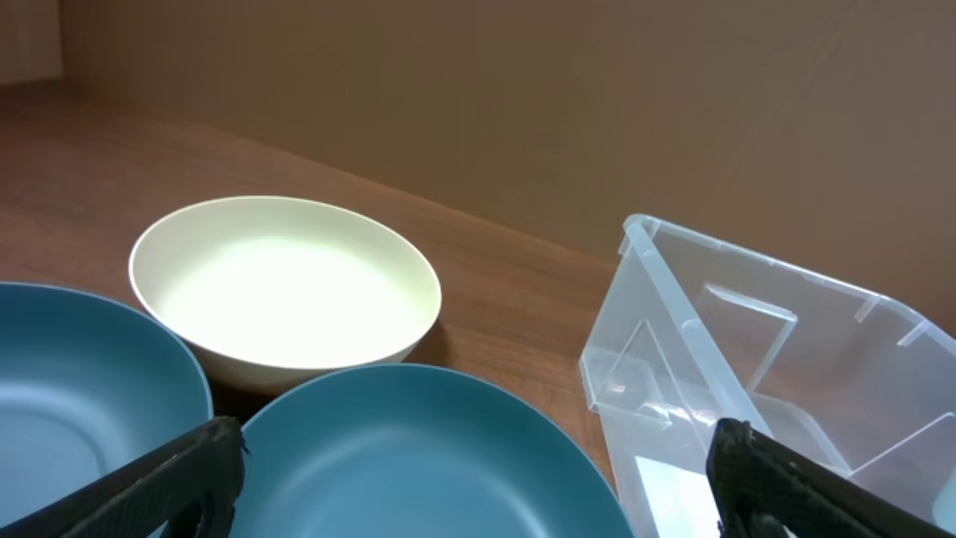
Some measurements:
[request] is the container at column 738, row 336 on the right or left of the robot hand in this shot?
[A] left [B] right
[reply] B
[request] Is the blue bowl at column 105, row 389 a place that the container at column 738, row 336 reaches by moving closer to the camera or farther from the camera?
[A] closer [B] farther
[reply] A
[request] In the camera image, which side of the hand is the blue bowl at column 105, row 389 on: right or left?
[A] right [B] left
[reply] B
